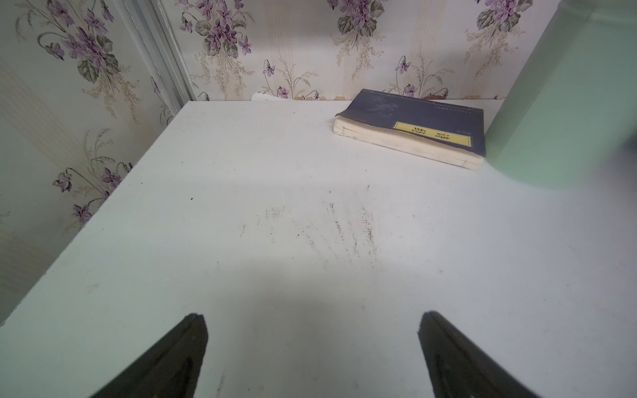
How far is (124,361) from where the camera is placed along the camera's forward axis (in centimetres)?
15.9

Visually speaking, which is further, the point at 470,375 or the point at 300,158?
the point at 300,158

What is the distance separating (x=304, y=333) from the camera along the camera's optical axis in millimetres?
164

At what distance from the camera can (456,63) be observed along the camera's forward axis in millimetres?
372

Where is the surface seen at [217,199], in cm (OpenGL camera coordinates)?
(-11.1, -0.3, -25.5)

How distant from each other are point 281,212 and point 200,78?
332mm

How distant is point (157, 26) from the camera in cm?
34.6

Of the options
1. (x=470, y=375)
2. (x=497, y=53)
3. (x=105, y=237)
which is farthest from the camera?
(x=497, y=53)

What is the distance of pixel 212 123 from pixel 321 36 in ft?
0.718

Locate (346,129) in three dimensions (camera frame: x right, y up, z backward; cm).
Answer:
(4.4, 8.7, -31.0)

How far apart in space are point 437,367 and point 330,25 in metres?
0.410

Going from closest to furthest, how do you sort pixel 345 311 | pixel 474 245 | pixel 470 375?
pixel 470 375, pixel 345 311, pixel 474 245

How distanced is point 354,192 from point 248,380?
0.181 m

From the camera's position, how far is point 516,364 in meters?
0.145

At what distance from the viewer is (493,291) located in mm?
176

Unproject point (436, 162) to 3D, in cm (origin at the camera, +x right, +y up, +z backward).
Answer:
(15.0, 4.0, -27.5)

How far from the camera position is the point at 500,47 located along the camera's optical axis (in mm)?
355

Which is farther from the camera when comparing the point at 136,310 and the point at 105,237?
the point at 105,237

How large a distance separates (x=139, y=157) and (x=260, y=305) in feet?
1.062

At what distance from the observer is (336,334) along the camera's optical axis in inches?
6.41

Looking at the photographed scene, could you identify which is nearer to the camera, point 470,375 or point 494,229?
point 470,375

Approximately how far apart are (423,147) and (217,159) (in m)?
0.267

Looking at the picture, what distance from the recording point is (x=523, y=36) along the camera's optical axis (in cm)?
34.3
